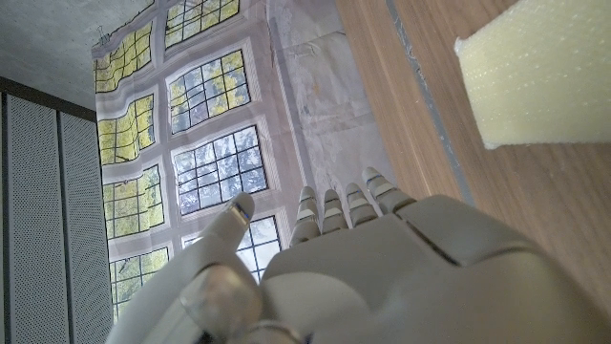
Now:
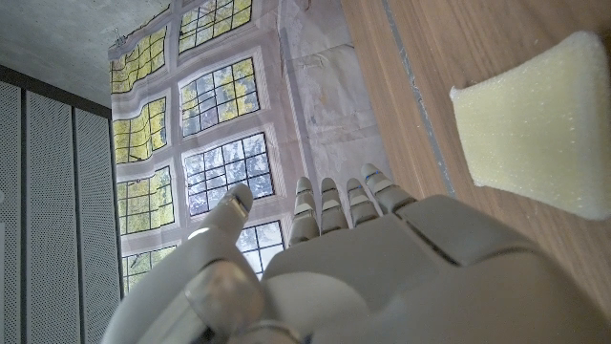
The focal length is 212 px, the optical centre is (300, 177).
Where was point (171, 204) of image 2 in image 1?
[160, 204]
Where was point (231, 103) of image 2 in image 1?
[221, 97]
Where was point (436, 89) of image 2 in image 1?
[437, 52]
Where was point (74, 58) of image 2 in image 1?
[58, 60]
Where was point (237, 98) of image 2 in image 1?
[227, 92]
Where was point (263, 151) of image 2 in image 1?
[255, 144]
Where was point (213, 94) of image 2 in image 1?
[202, 88]
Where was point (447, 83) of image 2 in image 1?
[449, 41]
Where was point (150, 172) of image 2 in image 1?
[138, 172]
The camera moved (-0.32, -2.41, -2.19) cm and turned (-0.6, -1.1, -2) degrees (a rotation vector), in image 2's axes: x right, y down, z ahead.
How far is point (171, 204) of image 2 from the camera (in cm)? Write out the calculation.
Match in image 1: (160, 204)
Lens distortion: small
Corrected for the turn = (160, 204) rotated by (0.6, 1.1, 2) degrees = (165, 197)
Parallax in y = 197 - 204 = -7 px, too small to triangulate
Depth ≈ 65.5 cm
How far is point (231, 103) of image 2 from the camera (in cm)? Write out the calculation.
Match in image 1: (221, 97)
Lens distortion: small
Corrected for the turn = (221, 97) rotated by (0.6, 1.1, 2) degrees = (228, 92)
Parallax in y = 92 - 103 = -11 px
Pixels from centre = 92 - 177 = -85 px
Depth = (focal length × move down - pixels from centre × move ahead) / parallax = (212 × (-2.41) - (-85) × (-2.19)) / (-11) = (-510.92 - 186.15) / (-11) = -697.07 / (-11) = 63.4 cm
